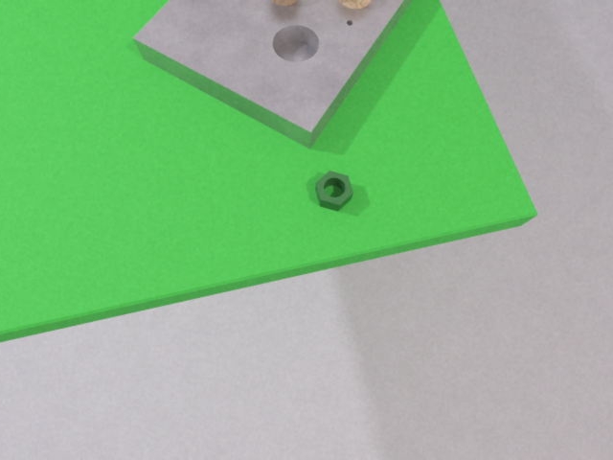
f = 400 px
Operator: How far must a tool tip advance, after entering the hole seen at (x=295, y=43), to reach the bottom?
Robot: 17 mm.
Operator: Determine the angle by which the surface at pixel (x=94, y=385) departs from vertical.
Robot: 90°.
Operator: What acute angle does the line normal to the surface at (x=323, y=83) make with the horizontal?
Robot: 90°.
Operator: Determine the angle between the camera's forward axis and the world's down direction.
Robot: 19°.
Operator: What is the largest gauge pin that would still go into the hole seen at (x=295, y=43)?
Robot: 39 mm.
